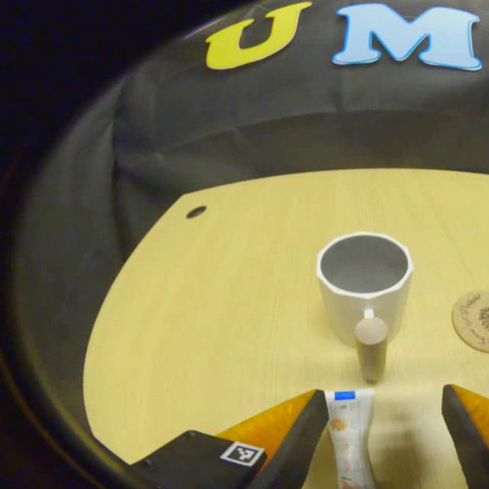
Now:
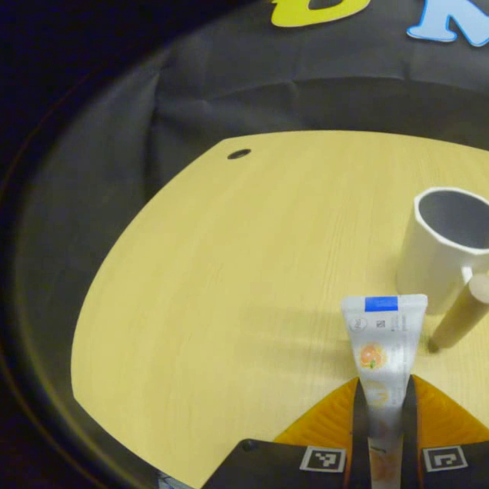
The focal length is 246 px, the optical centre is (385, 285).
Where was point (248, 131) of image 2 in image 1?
[203, 185]
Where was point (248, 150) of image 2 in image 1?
[204, 207]
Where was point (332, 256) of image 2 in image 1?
[276, 306]
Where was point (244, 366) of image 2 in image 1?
[217, 407]
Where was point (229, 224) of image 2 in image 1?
[192, 285]
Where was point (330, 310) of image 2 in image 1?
[278, 355]
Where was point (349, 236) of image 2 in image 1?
[290, 285]
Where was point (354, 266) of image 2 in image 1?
[295, 313]
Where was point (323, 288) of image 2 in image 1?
[270, 337]
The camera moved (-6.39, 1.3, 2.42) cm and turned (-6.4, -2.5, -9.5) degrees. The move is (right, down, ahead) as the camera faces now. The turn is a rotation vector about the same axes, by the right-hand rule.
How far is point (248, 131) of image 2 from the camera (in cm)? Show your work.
Same point in image 1: (203, 185)
Lens distortion: too large to triangulate
Depth by eye ≈ 53.2 cm
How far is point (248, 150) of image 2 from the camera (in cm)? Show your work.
Same point in image 1: (204, 207)
Lens distortion: too large to triangulate
Depth by eye ≈ 43.5 cm
